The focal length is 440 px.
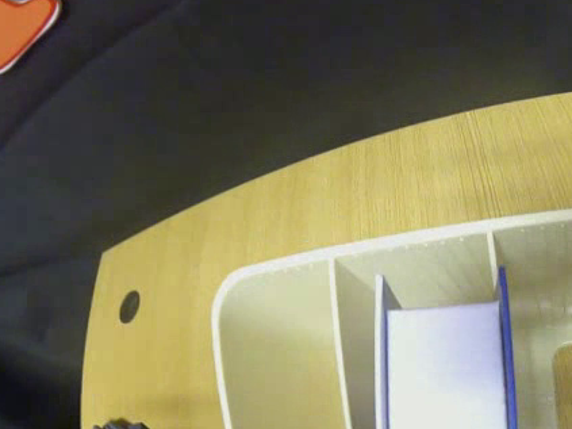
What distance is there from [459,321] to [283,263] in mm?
122

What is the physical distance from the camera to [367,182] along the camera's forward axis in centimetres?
46.4

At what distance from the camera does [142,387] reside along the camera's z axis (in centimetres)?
53.6

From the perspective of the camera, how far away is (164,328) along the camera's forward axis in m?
0.558

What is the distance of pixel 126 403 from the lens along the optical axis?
21.56 inches

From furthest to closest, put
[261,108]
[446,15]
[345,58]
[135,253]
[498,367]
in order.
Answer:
[135,253] > [261,108] > [345,58] > [446,15] > [498,367]

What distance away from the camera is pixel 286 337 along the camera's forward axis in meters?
0.281

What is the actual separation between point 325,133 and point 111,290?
47.1 centimetres

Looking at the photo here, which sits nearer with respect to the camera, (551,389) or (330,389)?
(551,389)

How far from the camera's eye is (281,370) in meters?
0.272

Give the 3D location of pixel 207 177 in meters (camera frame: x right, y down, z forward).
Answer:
(-0.104, -0.057, 0.563)

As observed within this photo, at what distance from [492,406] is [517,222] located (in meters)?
0.094

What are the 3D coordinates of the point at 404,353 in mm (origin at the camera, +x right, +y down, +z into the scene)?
(35, 47, 119)

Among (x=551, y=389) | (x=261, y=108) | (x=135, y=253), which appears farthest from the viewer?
(x=135, y=253)

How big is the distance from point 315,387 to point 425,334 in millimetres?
205

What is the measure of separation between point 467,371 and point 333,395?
22.9cm

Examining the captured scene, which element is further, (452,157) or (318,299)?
(452,157)

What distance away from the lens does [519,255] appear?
18.0cm

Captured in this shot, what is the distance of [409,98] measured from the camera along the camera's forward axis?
1.354 ft

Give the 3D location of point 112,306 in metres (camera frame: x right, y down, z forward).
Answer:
(-0.298, 0.146, 0.677)

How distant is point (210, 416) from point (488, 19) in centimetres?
51.6

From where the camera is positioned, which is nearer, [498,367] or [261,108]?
[498,367]

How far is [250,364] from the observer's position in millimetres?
250
